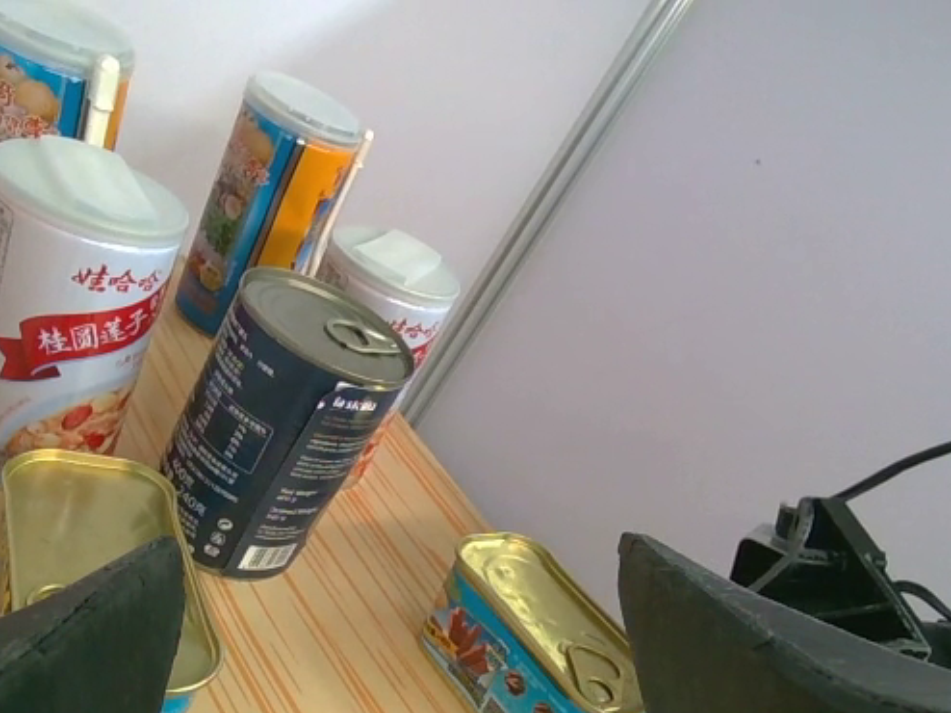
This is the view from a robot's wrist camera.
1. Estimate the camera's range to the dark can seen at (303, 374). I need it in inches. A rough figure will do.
10 in.
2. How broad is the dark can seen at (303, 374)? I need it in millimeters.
68 mm.
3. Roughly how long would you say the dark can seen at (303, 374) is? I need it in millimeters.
126 mm.
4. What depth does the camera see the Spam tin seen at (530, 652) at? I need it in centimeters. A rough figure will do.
28 cm.
